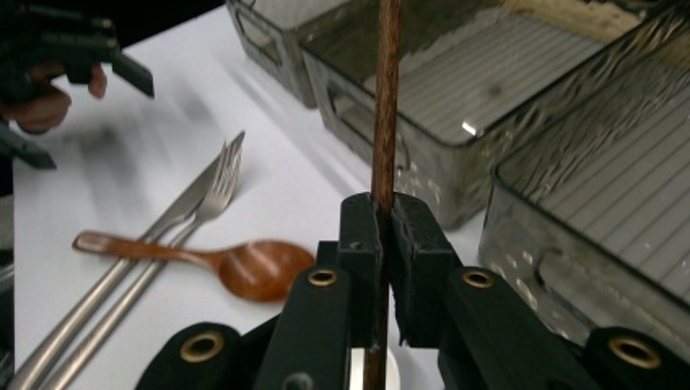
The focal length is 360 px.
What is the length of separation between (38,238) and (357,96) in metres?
0.282

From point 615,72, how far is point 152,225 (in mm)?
327

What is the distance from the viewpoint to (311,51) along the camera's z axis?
23.5 centimetres

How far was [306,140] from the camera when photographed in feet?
0.980

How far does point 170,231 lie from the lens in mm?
261

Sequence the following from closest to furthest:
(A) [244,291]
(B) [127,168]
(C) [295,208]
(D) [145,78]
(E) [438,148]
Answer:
(E) [438,148], (A) [244,291], (C) [295,208], (D) [145,78], (B) [127,168]

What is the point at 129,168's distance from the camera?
1.051 feet

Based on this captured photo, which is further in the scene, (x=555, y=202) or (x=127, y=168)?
(x=127, y=168)

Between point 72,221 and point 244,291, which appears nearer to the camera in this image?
point 244,291

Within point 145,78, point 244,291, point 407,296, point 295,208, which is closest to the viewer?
point 407,296

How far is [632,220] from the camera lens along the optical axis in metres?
0.204

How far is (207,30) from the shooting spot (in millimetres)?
476

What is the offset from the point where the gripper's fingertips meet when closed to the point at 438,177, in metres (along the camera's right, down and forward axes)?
(0.041, -0.016, 0.076)

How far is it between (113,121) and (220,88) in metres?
0.121

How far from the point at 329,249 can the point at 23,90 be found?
1.145ft

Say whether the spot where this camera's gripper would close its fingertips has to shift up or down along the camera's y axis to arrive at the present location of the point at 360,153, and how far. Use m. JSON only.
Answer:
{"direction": "up", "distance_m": 0.038}

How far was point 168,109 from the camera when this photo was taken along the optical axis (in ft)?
1.215

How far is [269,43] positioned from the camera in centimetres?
31.6

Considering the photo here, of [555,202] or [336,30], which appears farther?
[336,30]

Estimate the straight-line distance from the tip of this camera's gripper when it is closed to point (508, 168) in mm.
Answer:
80

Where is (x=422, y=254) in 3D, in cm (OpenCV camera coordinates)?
(1.6, 1.2, 7.2)

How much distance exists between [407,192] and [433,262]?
16.2 cm

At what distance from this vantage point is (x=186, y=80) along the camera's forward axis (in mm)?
402

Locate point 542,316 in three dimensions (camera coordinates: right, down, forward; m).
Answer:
(0.099, 0.061, 0.177)

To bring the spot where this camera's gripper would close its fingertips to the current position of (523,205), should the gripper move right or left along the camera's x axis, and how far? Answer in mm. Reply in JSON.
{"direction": "right", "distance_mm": 62}

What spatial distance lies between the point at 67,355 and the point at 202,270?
91mm

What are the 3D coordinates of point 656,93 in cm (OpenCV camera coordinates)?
(23.0, -7.5, 25.9)
